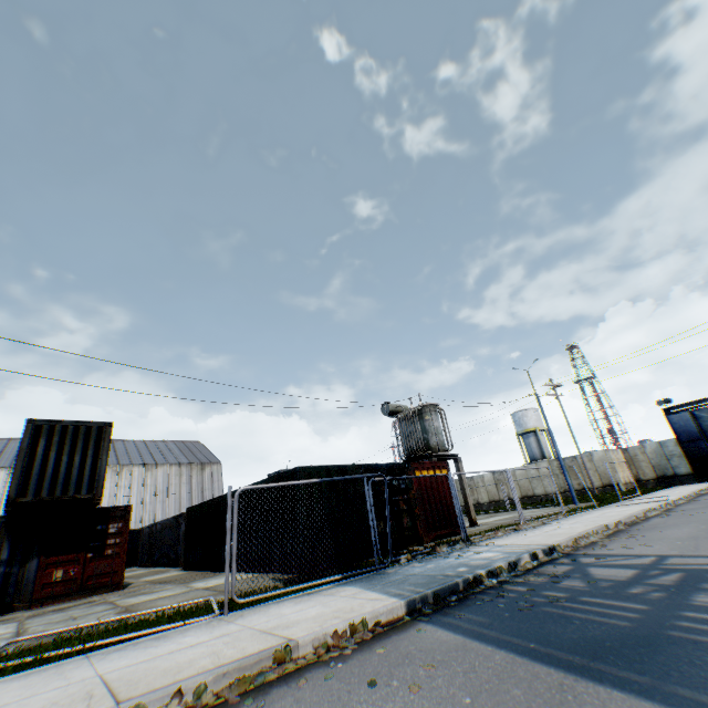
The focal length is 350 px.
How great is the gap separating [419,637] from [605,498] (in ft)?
86.5

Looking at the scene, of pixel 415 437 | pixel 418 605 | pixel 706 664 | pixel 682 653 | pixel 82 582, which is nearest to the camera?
pixel 706 664

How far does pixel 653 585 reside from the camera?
16.9 ft

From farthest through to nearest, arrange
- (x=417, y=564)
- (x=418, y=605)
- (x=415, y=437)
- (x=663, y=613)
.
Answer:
(x=415, y=437), (x=417, y=564), (x=418, y=605), (x=663, y=613)

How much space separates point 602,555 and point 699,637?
5038 millimetres

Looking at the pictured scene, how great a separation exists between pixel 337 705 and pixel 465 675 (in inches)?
47.7

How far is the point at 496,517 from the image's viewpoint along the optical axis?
23484mm

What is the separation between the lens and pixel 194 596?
9.12 meters

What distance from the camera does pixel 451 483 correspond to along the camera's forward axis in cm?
1179

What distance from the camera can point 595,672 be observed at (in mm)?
3055

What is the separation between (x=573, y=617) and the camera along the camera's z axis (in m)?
4.37

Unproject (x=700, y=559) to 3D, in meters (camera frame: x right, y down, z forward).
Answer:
(6.06, 3.59, 6.19)

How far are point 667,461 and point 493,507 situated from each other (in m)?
14.7

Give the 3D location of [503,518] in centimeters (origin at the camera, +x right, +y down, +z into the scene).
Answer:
(899, 985, 2123)

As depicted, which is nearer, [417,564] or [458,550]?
[417,564]

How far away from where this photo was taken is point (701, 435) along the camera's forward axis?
28.4 metres

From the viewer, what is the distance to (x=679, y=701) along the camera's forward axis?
2498 mm

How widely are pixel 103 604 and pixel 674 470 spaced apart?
38793 mm

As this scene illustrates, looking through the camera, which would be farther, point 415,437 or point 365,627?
point 415,437

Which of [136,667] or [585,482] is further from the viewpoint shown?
[585,482]

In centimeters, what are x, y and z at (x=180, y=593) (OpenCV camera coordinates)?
(-493, 682, 1008)

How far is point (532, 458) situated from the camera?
52000 mm

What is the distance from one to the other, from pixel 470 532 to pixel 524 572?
882 cm
